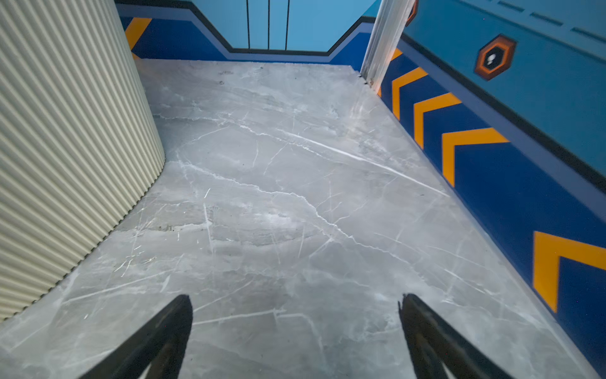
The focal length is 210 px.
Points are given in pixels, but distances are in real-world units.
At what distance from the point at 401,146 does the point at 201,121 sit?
11.08 inches

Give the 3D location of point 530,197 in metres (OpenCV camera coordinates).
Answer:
(0.267, 0.015, 0.241)

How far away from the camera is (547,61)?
0.220 meters

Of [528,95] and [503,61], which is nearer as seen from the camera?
[528,95]

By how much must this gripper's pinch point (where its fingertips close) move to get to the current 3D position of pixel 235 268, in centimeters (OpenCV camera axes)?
(-4.9, 1.6, 8.2)

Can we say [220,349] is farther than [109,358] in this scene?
Yes

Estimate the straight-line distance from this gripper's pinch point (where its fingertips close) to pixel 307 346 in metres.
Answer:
0.081

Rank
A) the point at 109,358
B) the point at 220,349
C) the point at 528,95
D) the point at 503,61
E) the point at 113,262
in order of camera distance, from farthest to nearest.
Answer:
the point at 503,61
the point at 528,95
the point at 113,262
the point at 220,349
the point at 109,358

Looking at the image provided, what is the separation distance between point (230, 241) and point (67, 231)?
0.110 meters

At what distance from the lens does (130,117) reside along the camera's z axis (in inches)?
6.71

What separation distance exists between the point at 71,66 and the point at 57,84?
1.2 centimetres

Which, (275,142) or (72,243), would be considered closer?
(72,243)

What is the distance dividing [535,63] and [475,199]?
0.159 metres

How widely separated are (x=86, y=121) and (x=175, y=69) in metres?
0.275

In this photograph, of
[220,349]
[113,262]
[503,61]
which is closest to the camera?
[220,349]

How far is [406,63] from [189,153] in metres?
0.413

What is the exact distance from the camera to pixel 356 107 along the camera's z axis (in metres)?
0.356

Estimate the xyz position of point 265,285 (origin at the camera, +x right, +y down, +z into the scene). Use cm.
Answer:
(-2.4, 7.7, 17.1)

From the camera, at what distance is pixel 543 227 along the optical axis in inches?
9.16

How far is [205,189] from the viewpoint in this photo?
0.221 m

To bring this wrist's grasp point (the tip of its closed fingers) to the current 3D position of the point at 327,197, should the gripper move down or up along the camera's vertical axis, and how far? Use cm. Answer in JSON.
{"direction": "up", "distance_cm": 3.6}

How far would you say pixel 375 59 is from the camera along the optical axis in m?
0.453

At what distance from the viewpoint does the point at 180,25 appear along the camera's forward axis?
0.364 meters

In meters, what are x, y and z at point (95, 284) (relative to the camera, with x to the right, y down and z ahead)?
(-0.149, 0.070, 0.158)

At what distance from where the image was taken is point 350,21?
1.375ft

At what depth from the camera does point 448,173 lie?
0.338 meters

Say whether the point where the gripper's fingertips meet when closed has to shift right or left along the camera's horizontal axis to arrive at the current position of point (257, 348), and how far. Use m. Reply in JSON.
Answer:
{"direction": "left", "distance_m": 0.025}
